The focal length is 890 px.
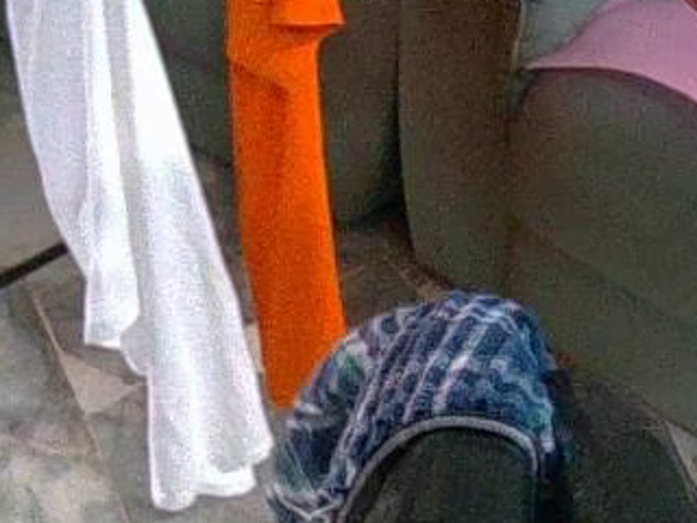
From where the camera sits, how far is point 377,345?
3.61 inches

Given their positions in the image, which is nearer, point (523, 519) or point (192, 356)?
point (523, 519)

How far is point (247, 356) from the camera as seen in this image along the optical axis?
2.187ft

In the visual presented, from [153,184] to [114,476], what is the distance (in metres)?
0.413

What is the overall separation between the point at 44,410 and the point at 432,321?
0.949 m

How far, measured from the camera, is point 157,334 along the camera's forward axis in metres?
0.642

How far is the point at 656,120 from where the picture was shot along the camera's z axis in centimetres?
75.3

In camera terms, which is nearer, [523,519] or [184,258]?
[523,519]

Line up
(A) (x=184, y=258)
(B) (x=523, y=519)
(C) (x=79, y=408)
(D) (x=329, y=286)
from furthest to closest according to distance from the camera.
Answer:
(C) (x=79, y=408) → (D) (x=329, y=286) → (A) (x=184, y=258) → (B) (x=523, y=519)

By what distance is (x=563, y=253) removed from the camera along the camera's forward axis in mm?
920

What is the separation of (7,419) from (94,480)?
0.412 ft

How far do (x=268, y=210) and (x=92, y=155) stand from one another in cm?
18.2

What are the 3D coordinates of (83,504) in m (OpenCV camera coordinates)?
(-0.256, 0.238, 0.880)

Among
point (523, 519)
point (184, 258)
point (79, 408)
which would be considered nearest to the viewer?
point (523, 519)

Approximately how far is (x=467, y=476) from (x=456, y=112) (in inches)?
35.27

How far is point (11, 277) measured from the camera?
1111 mm

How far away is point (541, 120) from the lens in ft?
2.758

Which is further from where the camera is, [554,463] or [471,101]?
[471,101]

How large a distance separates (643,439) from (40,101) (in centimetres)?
62.0

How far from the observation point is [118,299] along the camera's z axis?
0.631m

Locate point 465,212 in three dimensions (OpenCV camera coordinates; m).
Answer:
(0.133, -0.054, 1.007)

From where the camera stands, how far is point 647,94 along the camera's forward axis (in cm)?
74.9

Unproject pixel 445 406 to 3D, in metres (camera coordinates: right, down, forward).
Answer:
(0.008, 0.012, 0.073)
